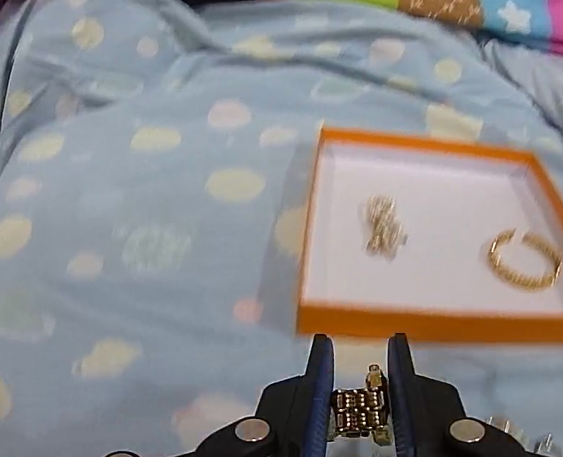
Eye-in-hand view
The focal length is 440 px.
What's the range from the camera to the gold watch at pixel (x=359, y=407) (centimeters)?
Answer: I'd say 11.0 centimeters.
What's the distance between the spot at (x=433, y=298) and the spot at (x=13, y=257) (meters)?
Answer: About 0.312 meters, straight-line.
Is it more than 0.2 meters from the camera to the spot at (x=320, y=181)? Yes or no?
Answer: yes
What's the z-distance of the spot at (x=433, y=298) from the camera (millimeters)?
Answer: Maybe 274 millimeters.
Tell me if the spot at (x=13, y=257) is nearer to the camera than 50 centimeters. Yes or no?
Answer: yes
